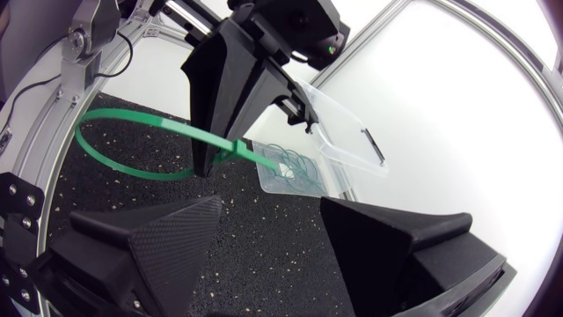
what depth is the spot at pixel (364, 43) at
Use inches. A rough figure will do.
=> About 27 inches.
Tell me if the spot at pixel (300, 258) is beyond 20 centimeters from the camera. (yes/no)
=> Yes
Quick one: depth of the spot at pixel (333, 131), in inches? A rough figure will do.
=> Its depth is about 21 inches.
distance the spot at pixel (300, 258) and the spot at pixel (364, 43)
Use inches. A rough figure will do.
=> About 31 inches apart.
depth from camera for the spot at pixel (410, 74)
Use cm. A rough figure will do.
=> Roughly 51 centimeters from the viewpoint.
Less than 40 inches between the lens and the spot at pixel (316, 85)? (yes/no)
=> Yes
